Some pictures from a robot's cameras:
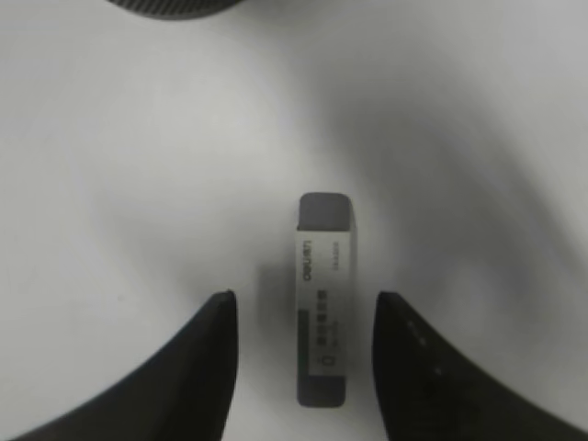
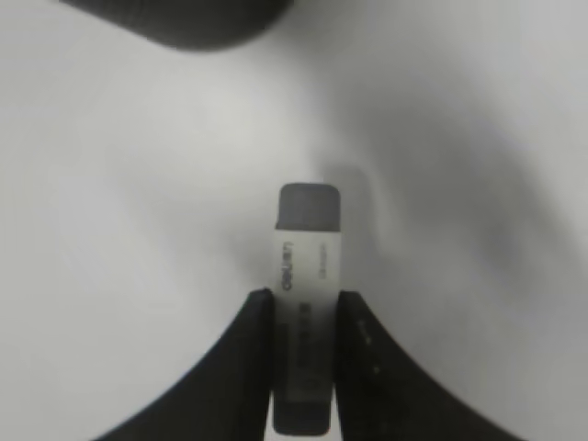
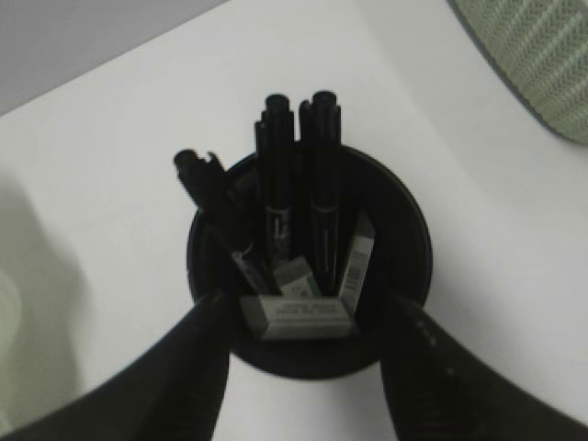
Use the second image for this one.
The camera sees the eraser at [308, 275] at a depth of 4.4 in.
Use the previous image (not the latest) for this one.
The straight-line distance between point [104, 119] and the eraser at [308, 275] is 4.1 in.
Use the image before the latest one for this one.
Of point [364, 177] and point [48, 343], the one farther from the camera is point [48, 343].
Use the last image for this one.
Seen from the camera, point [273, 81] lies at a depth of 11.8 in.
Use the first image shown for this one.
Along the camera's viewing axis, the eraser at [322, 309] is 5.3 in out.
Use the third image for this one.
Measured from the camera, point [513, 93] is 11.1 in away.
